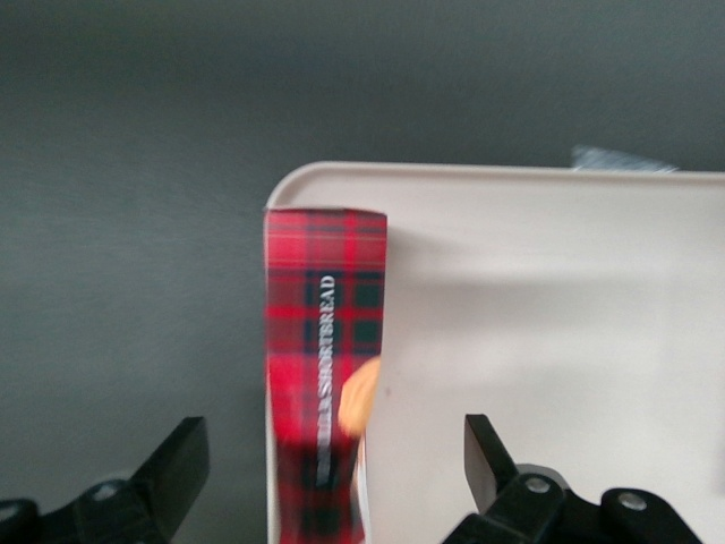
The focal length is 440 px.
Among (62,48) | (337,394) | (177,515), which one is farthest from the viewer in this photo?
(62,48)

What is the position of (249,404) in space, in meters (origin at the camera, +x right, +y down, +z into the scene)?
(-0.066, 0.072, 0.249)

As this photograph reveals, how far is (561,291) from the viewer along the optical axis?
0.26 m

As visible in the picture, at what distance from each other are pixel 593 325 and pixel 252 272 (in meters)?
0.20

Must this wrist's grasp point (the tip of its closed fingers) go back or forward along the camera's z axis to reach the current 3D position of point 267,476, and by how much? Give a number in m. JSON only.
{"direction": "forward", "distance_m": 0.087}

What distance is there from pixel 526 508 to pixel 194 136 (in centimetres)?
22.6

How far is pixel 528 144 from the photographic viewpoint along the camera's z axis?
0.830 ft

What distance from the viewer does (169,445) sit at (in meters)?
0.13

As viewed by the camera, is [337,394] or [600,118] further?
[600,118]

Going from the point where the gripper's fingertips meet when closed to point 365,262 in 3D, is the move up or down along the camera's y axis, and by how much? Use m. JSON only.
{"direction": "up", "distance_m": 0.058}

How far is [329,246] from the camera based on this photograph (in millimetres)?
144

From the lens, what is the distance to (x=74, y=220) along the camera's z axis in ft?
0.76

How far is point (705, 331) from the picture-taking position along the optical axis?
27.3cm

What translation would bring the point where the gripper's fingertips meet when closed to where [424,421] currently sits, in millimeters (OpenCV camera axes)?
(47, 32, 96)

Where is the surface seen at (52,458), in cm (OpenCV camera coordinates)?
(-17.2, 9.9, 24.0)

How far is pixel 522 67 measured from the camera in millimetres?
249

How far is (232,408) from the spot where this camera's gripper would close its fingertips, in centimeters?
10.8

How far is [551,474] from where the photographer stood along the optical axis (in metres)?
0.27

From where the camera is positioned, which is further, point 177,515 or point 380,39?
point 380,39

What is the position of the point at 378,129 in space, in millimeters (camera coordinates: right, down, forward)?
(7, -82, 244)

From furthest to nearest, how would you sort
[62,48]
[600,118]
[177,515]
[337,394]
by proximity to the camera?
[600,118] → [62,48] → [337,394] → [177,515]

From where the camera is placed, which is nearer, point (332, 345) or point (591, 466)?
point (332, 345)

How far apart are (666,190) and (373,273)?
21.9cm

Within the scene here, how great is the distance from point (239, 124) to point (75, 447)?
19.9cm

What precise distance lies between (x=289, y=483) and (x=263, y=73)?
0.661 feet

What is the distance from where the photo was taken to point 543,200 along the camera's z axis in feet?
0.84
